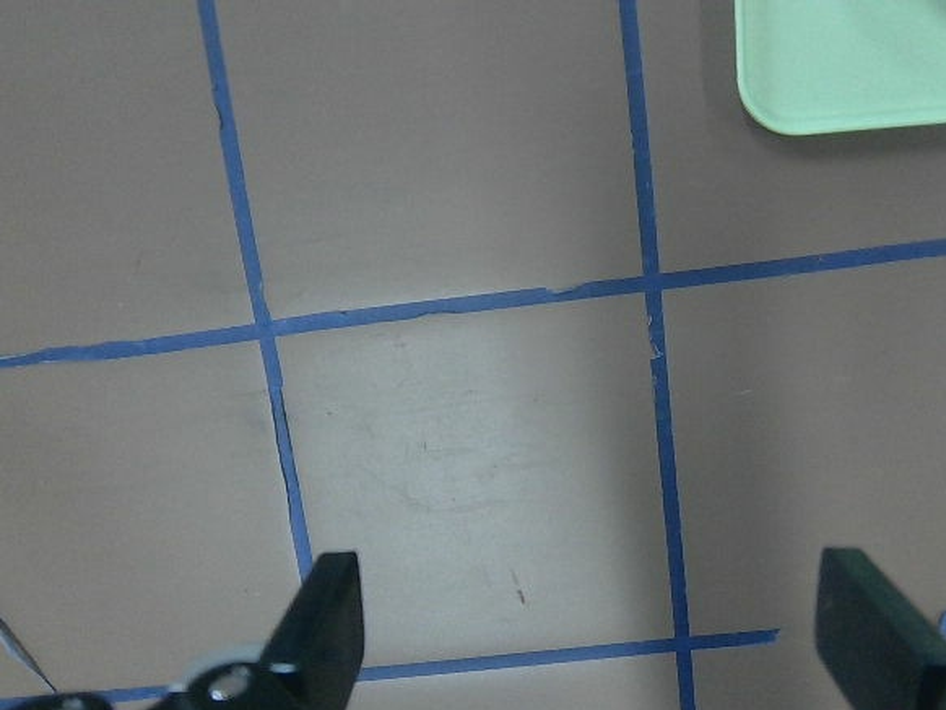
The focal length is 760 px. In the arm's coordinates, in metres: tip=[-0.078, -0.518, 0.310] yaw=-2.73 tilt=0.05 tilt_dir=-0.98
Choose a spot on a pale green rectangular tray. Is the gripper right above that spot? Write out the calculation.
Pale green rectangular tray: pixel (824, 65)
Going straight down, the gripper lands at: (568, 369)
Gap right in the image: about 0.149 m
Gap up in the image: about 0.173 m
Image right, in the arm's axes = (cos(yaw), sin(yaw)) = (cos(-2.73), sin(-2.73)) = (-0.916, -0.400)
Image up, in the arm's axes = (-sin(yaw), cos(yaw)) = (0.400, -0.916)
Move = gap right * image right + gap up * image up = 0.149 * (-0.916, -0.400) + 0.173 * (0.400, -0.916) = (-0.067, -0.218) m
New position = tip + move = (-0.078, -0.518) + (-0.067, -0.218) = (-0.145, -0.736) m
Distance to move = sqrt((-0.067)^2 + (-0.218)^2) = 0.228 m
Lined up (within 0.02 m)? 0.228 >= 0.02, so no
